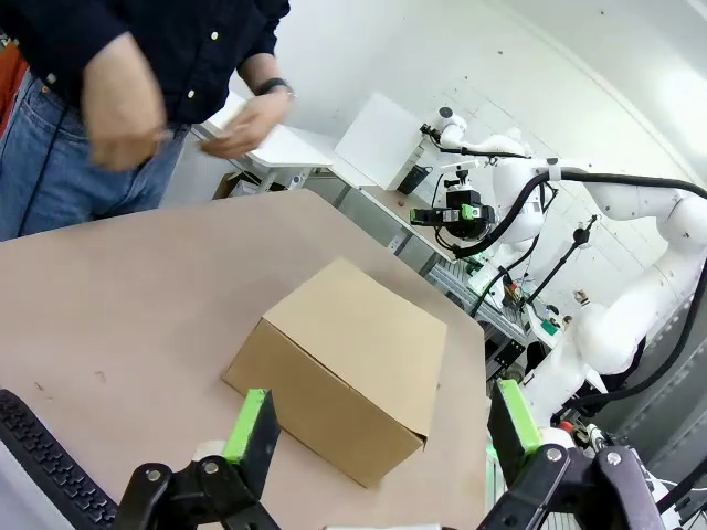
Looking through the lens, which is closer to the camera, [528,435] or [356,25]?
[528,435]

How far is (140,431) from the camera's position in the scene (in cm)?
26.3

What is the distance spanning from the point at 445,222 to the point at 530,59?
9.643ft

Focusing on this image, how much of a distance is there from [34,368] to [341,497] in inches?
11.37

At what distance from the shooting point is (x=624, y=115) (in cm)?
264.4

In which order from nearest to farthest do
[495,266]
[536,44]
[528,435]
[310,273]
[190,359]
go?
[528,435], [190,359], [310,273], [495,266], [536,44]

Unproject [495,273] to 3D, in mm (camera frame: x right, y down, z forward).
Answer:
(705, 12, 1908)

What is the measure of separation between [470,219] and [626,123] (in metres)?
3.11

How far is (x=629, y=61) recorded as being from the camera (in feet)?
6.89

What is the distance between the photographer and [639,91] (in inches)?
91.77

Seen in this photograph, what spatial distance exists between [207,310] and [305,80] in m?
2.29

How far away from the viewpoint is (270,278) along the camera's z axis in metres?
0.57

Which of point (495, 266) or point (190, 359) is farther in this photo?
point (495, 266)

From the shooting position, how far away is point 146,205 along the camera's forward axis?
2.102 feet

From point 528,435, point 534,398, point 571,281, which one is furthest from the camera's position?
point 571,281

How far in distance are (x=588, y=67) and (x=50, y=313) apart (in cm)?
364.8

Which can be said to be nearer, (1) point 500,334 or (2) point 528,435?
(2) point 528,435

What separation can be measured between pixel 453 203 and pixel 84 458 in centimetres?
69.0

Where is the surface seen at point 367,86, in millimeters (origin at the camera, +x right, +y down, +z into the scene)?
(116, -1572, 3169)

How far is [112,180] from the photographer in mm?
519

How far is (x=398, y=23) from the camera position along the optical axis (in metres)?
2.84

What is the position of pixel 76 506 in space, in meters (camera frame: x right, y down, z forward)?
(-0.122, 0.103, 0.123)

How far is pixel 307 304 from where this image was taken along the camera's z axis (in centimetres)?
39.9
